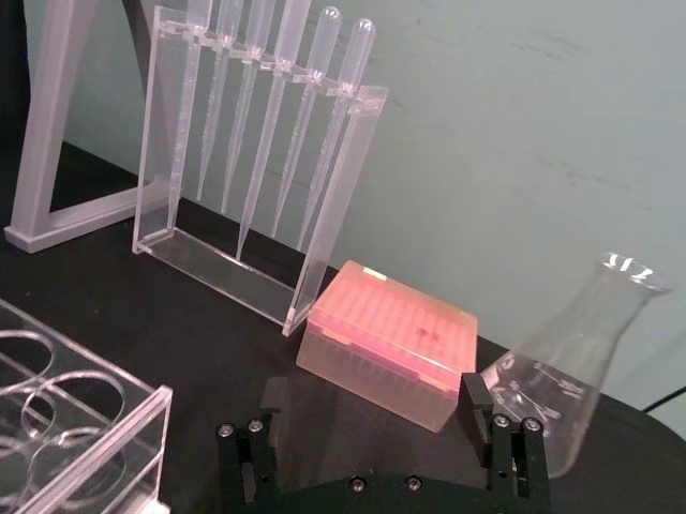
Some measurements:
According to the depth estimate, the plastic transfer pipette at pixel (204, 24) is 286 mm from the camera.
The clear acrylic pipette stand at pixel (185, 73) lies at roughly 298 mm from the camera.
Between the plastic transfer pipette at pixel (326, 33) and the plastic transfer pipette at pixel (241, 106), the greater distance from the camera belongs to the plastic transfer pipette at pixel (241, 106).
